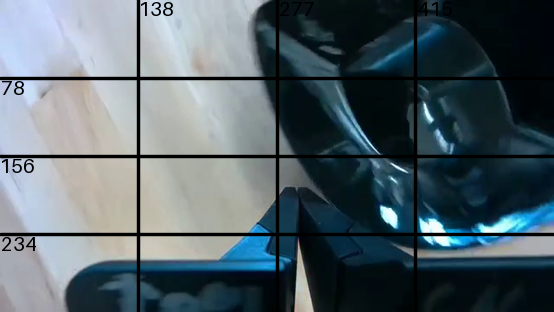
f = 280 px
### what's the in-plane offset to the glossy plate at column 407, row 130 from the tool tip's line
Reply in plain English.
0.035 metres right and 0.029 metres up to line up with the glossy plate at column 407, row 130.

